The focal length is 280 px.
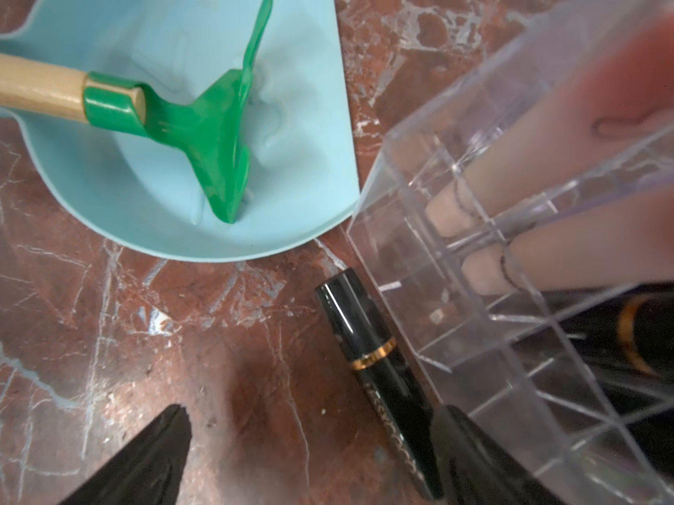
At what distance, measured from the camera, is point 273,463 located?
0.363 ft

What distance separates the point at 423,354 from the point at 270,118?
0.120 metres

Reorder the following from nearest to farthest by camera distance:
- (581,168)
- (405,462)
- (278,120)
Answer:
(581,168) → (405,462) → (278,120)

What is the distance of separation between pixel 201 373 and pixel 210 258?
0.151 feet

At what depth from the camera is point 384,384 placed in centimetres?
10.4

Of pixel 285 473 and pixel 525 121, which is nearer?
pixel 525 121

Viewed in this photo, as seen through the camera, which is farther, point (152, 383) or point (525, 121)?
point (152, 383)

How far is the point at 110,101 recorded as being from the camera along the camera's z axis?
98 millimetres

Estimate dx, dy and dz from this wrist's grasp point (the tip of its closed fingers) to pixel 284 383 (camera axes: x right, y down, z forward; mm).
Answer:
(-13, -1, 22)

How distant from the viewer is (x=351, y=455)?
11.4 centimetres

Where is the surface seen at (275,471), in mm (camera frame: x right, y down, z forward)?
(-25, 81, 110)

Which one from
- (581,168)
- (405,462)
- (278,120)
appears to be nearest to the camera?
(581,168)

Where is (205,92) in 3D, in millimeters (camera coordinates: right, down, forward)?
(-60, -68, 124)

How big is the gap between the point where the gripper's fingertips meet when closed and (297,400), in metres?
0.023

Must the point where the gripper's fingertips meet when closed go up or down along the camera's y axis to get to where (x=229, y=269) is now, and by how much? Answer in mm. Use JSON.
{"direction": "up", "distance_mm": 44}

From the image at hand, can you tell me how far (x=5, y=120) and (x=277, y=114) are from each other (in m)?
0.134

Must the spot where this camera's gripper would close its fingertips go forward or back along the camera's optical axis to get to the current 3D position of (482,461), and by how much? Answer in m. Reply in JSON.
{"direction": "back", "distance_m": 0.020}

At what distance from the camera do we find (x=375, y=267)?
0.126m

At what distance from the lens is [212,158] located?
11.6cm

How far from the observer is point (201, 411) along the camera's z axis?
0.111m

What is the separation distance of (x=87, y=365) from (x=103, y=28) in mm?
142

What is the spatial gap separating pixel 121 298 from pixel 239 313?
5.3 cm

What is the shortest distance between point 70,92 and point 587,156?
0.514ft

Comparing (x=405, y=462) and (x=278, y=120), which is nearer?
(x=405, y=462)

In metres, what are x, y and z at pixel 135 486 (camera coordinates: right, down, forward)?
(-0.048, 0.052, 0.063)

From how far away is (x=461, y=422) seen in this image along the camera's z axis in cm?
8.7

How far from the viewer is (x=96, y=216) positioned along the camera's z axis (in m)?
0.100
